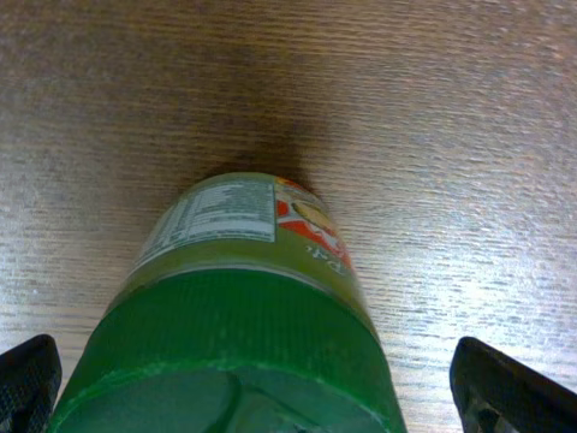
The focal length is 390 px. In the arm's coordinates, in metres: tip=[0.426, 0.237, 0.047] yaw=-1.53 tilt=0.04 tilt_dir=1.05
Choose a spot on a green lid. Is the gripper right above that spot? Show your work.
Green lid: pixel (228, 350)
Going straight down, the gripper lands at: (256, 256)
Offset right in the image ~ -0.002 m
Offset up in the image ~ 0.030 m (measured parallel to the ground, though from here the point appears below the landing spot)
Image right, in the arm's axes = (cos(yaw), sin(yaw)) = (cos(-1.53), sin(-1.53)) = (0.041, -0.999)
Image up, in the arm's axes = (-sin(yaw), cos(yaw)) = (0.999, 0.041)
Move = offset right * image right + offset up * image up = -0.002 * (0.041, -0.999) + 0.030 * (0.999, 0.041) = (0.030, 0.003) m
New position = tip + move = (0.426, 0.237) + (0.030, 0.003) = (0.456, 0.240) m
Distance to move = sqrt(0.030**2 + 0.003**2) = 0.030 m
Lined up (within 0.02 m)? 0.030 >= 0.02, so no
